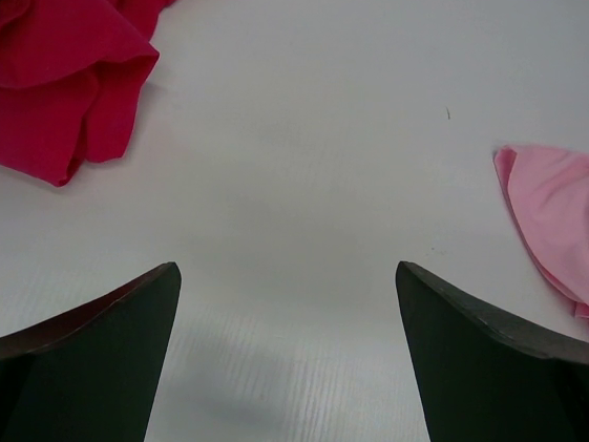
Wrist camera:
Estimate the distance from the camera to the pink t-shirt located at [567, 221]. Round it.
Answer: 37 cm
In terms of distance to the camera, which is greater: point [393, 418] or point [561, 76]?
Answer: Point [561, 76]
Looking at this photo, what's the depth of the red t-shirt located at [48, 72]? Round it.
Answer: 26 cm
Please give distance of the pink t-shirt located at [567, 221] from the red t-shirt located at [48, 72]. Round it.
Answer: 43 cm
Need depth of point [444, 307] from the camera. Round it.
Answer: 11 cm
